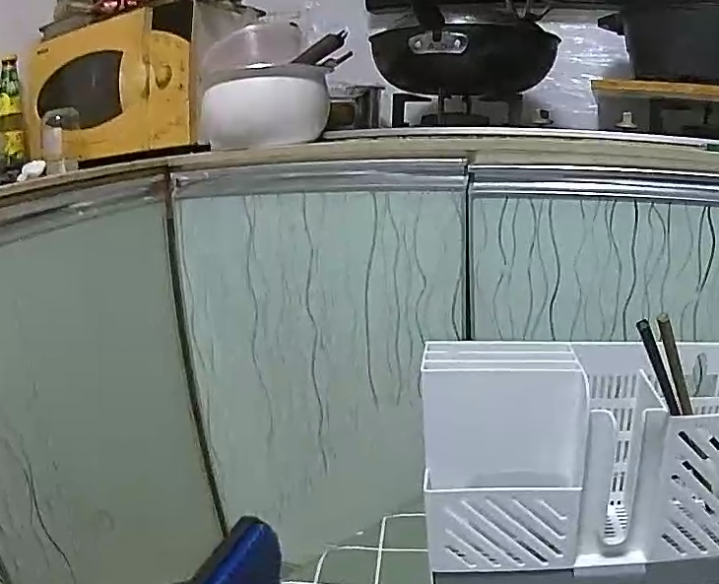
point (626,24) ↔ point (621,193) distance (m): 0.431
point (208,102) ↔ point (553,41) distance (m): 0.557
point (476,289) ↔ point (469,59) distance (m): 0.378
